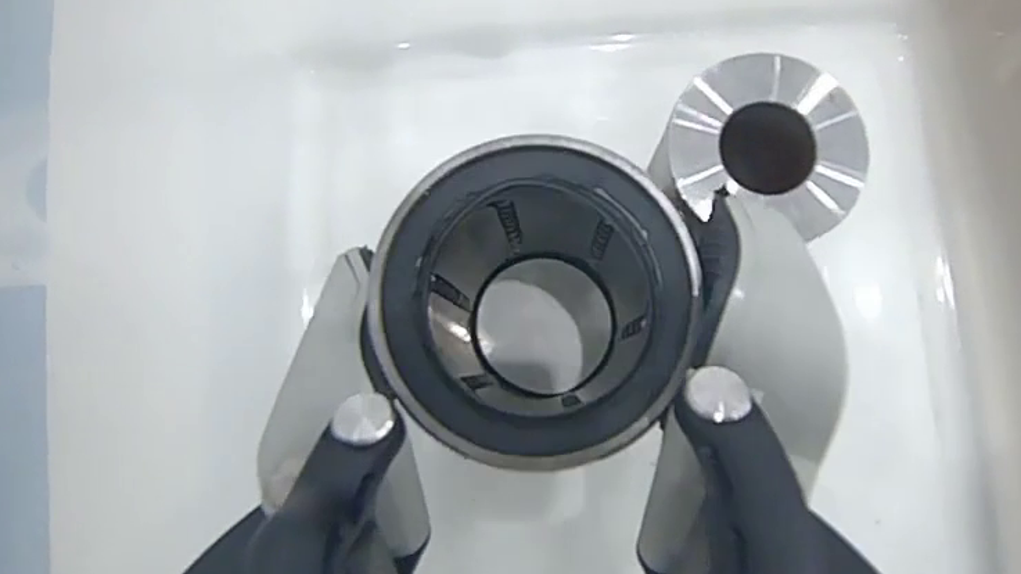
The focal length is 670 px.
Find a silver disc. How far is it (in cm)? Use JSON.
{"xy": [766, 147], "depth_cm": 12.3}
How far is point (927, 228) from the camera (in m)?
0.170
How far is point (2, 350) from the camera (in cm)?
8.8
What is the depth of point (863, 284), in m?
0.169
